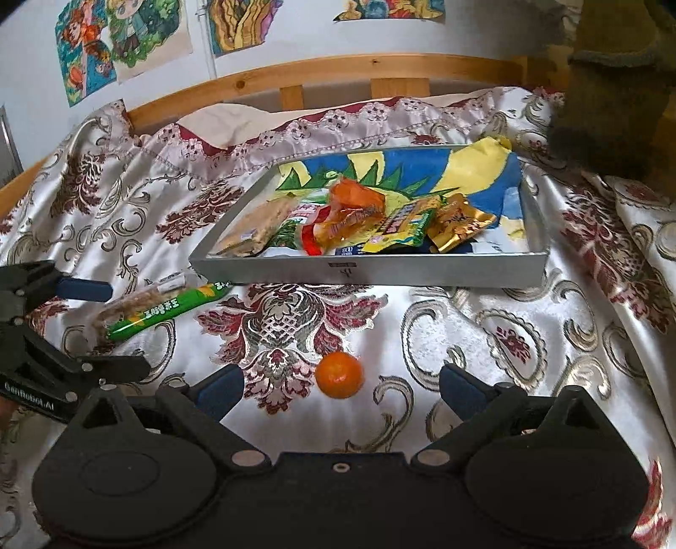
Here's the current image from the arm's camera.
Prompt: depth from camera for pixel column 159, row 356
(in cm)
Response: 25.1 cm

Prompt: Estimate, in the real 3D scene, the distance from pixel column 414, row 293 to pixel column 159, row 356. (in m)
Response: 0.231 m

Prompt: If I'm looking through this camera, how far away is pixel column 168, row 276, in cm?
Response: 35.6 cm

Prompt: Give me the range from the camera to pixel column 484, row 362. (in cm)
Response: 20.9 cm

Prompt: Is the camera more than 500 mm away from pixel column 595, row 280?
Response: No

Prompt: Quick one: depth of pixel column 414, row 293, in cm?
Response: 25.1 cm

